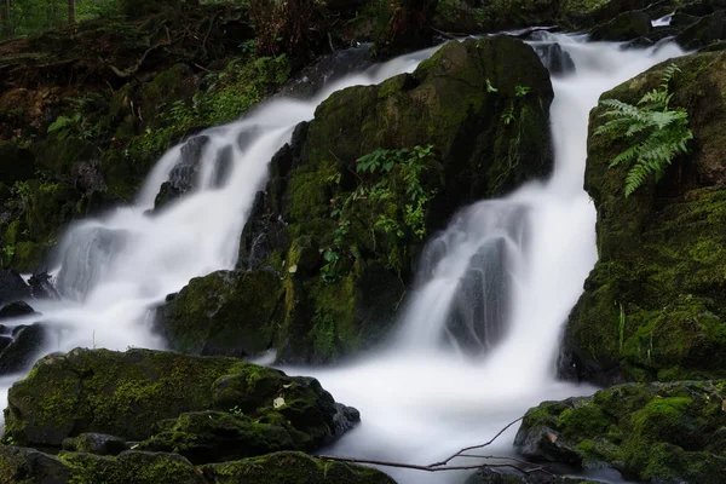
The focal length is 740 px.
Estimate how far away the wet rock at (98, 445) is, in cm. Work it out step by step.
Edge pixels: (63, 440), (127, 448)
Actual size ≈ 36.3 cm
Size in pixels = sqrt((127 - 63)^2 + (448 - 440)^2) = 64 px
Distance = focal length * actual size / size in pixels = 740 * 36.3 / 64 = 419.7 cm
